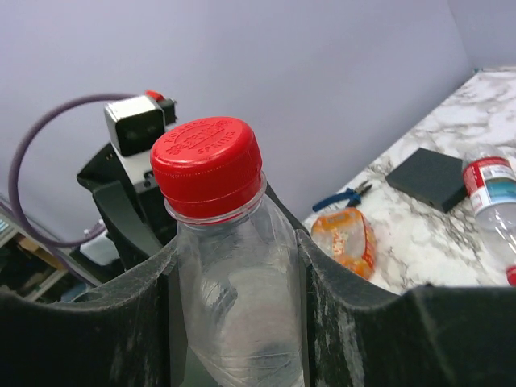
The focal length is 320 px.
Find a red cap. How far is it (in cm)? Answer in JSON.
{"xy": [206, 160], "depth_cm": 8.1}
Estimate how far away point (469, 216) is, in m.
0.504
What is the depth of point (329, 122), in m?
0.766
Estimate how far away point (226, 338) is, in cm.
11.2
